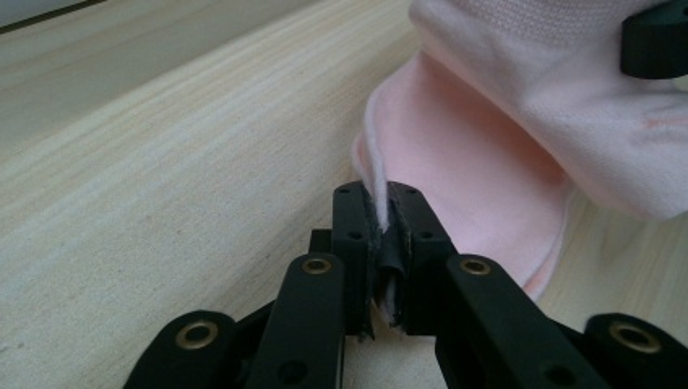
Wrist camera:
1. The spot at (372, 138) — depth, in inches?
4.3
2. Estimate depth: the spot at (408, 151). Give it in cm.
12.0
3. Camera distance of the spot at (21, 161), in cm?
10.2
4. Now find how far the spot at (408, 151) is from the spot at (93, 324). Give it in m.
0.103
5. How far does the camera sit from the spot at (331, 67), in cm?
14.7
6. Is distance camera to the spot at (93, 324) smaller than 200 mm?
Yes
